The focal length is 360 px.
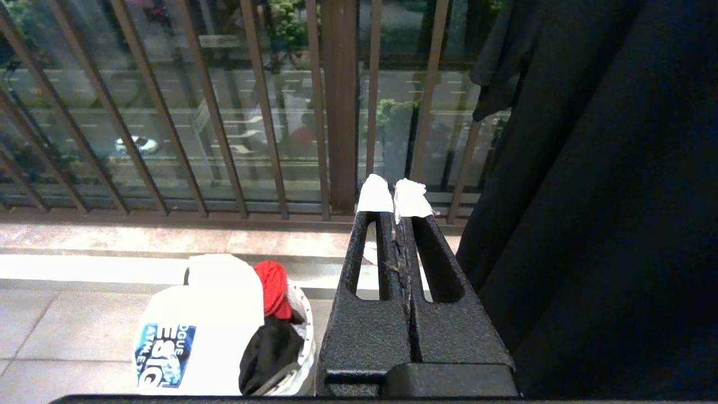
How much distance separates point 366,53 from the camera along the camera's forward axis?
0.790m

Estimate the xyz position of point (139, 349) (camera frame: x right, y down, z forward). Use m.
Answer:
(-0.497, 0.334, 0.814)

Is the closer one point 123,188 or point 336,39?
point 336,39

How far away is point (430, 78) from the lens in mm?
804

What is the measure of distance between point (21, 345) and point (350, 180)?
1.204 m

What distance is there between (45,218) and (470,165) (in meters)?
1.321

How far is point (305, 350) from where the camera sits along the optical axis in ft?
2.742

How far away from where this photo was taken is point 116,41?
0.776 meters

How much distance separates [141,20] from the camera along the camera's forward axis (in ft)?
2.441

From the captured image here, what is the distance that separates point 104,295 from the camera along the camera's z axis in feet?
4.262

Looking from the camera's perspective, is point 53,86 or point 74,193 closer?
point 53,86

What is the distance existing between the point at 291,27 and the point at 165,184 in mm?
641

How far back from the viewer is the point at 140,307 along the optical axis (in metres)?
1.272

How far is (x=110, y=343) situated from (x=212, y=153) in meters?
0.752

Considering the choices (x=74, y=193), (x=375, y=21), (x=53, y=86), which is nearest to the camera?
(x=375, y=21)

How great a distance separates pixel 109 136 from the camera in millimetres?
962

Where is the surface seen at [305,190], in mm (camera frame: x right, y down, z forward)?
(-165, -32, 1104)

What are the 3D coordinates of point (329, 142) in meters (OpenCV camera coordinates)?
(-0.081, -0.151, 0.950)

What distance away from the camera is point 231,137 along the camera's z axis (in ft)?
3.153

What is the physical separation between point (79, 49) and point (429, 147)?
82.6cm

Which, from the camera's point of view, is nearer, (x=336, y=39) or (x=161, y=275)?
(x=336, y=39)

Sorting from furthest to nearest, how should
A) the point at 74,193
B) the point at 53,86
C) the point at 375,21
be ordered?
1. the point at 74,193
2. the point at 53,86
3. the point at 375,21

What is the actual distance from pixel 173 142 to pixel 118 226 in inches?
17.01
